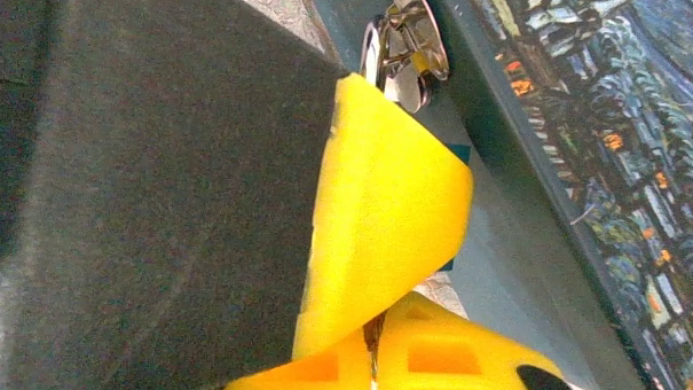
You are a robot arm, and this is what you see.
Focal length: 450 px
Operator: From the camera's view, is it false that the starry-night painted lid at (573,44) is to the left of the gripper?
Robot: Yes.
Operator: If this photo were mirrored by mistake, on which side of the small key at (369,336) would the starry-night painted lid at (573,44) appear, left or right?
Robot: Left.
